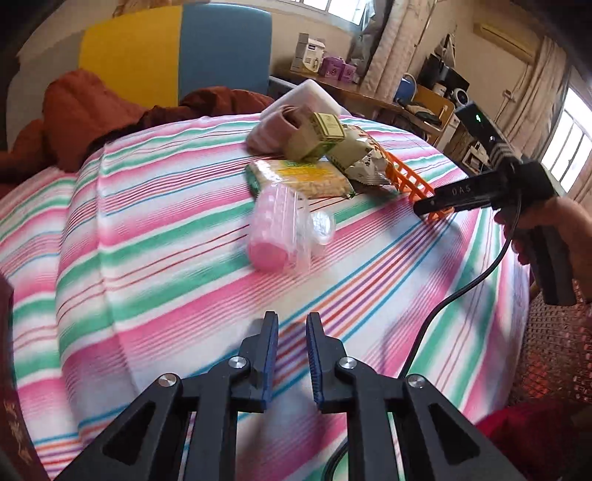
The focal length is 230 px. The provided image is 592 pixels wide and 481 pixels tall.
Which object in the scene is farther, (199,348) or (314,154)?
(314,154)

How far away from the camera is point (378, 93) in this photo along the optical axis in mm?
1106

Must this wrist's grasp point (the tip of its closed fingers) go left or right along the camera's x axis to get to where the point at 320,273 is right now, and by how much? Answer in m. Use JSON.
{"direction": "right", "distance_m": 0.021}

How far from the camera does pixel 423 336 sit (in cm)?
13.7

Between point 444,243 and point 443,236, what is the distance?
0.01 m

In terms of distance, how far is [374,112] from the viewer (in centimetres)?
102.2

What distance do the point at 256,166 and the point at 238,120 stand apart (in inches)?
6.89

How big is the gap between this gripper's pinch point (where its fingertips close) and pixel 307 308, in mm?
13

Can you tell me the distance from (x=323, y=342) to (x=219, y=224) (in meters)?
0.12

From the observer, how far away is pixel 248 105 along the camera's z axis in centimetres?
37.6

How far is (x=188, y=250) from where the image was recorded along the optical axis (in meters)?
0.14

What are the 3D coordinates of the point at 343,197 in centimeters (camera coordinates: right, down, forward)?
(5.4, -6.3, 22.5)

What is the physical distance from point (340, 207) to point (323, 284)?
0.09m

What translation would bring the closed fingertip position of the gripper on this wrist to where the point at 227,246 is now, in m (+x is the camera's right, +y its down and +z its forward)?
(-0.044, -0.043, 0.024)

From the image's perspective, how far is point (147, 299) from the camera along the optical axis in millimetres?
115

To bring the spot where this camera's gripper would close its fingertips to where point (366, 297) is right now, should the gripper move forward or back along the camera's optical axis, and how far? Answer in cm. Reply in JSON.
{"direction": "forward", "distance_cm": 2.1}

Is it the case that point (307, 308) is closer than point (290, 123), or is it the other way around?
point (307, 308)

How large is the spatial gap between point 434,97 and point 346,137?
2.02 m

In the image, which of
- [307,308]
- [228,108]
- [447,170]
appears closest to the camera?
[307,308]

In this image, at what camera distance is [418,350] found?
0.428 feet

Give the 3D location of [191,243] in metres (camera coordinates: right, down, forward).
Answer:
(-0.070, -0.011, 0.148)

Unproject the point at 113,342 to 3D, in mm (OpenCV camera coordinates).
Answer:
(-98, 46, 91)

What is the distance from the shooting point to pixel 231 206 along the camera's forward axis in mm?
181

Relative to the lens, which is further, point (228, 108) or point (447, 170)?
point (447, 170)

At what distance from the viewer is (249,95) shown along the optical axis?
379mm

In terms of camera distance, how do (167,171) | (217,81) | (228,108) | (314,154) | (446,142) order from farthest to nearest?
(446,142) > (217,81) > (228,108) > (314,154) > (167,171)

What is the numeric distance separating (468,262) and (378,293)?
159 millimetres
